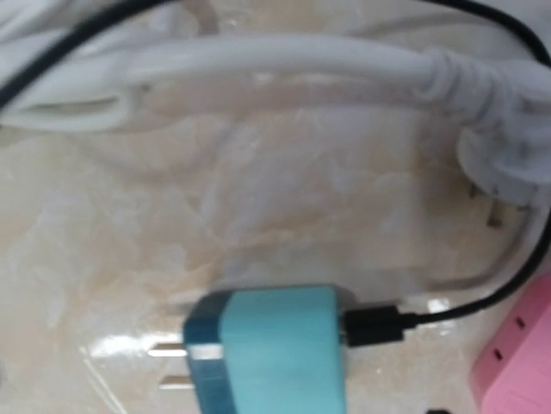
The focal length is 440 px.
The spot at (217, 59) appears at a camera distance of 7.5cm.
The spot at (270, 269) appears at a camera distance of 14.0cm.
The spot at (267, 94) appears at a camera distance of 12.8cm.
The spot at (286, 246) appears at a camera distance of 13.7cm.
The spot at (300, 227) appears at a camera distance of 13.5cm.
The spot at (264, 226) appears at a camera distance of 13.7cm.
